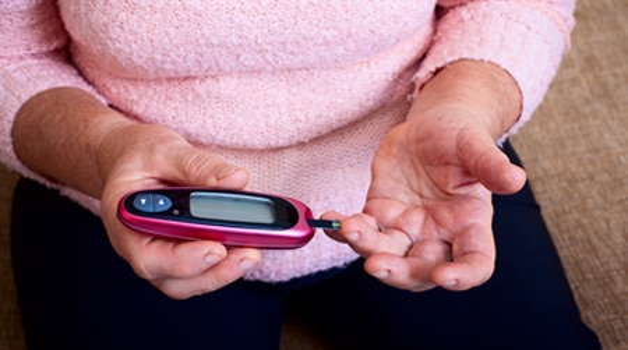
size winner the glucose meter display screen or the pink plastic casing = pink plastic casing
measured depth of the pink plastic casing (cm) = 64.2
